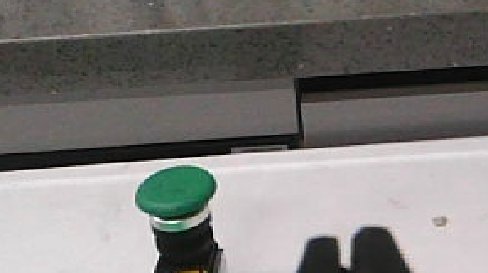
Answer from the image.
Operator: Is the green button more than 60 mm in width?
Robot: no
